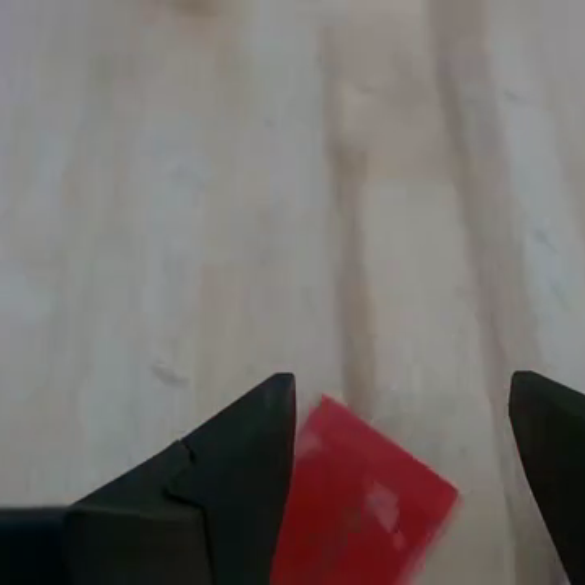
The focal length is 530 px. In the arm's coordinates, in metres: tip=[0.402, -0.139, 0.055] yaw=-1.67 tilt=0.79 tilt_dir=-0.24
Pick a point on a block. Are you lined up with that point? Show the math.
Block: at (359, 498)
Spot straight below the gripper: (373, 421)
Error right in the image ≈ -0.003 m
Error up in the image ≈ -0.019 m
Image right, in the arm's axes = (cos(yaw), sin(yaw)) = (cos(-1.67), sin(-1.67)) = (-0.099, -0.995)
Image up, in the arm's axes = (-sin(yaw), cos(yaw)) = (0.995, -0.099)
Move = error right · image right + error up · image up = -0.003 · (-0.099, -0.995) + (-0.019) · (0.995, -0.099) = (-0.019, 0.005) m
Target = tip + move = (0.402, -0.139) + (-0.019, 0.005) = (0.383, -0.134) m
Length of the move = √((-0.019)² + 0.005²) = 0.01965 m
Lined up (within 0.02 m)? 0.01965 < 0.02, so yes
